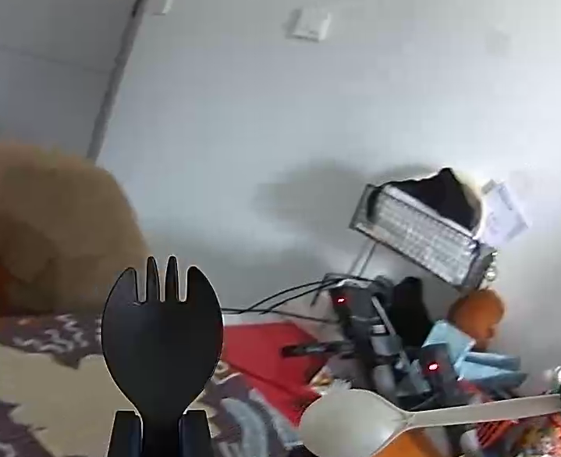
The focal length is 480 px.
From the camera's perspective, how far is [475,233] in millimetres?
872

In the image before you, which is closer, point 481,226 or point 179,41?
point 481,226

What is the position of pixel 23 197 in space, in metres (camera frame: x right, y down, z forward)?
(-0.390, -0.058, 0.665)

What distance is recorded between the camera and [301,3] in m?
1.218

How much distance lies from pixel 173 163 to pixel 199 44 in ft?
1.315

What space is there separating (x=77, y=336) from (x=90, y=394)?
110 millimetres

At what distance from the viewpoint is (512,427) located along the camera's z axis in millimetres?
708

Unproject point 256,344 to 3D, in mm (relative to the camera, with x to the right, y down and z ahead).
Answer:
(-35, 179, 736)

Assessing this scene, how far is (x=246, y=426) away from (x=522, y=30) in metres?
0.921

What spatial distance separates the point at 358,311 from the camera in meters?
0.696

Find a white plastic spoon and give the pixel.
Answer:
(356, 422)

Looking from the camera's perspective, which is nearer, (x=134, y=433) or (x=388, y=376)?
(x=134, y=433)

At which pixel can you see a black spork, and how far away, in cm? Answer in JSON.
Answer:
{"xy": [159, 351], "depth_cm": 11.7}

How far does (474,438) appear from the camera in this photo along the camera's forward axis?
59.0 centimetres

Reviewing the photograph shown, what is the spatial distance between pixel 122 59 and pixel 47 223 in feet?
4.075

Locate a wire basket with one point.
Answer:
[427,226]

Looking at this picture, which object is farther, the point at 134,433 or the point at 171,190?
the point at 171,190

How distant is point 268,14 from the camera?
1291 mm

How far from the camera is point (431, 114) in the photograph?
3.242 ft

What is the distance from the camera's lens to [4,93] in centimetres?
142.8
